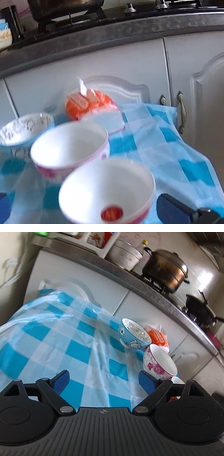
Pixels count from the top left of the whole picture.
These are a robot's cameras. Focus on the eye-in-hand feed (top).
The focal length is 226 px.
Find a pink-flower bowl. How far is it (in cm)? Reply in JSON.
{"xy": [69, 149], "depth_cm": 38.2}
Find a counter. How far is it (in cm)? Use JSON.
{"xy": [115, 25], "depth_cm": 43.1}
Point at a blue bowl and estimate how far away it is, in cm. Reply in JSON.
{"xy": [24, 131], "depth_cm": 47.0}
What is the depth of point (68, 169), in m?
0.291
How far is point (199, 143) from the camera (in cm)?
62.6
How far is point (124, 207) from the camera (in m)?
0.266
